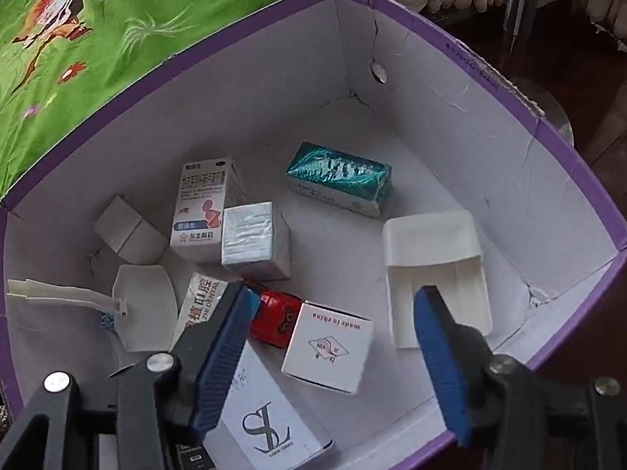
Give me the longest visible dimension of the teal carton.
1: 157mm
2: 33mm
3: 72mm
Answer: 3
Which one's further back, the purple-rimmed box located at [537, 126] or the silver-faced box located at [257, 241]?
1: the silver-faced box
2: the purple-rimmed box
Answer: 1
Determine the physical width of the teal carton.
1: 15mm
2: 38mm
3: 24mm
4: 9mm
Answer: 2
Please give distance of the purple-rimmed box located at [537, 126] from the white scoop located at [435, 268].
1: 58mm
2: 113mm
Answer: 2
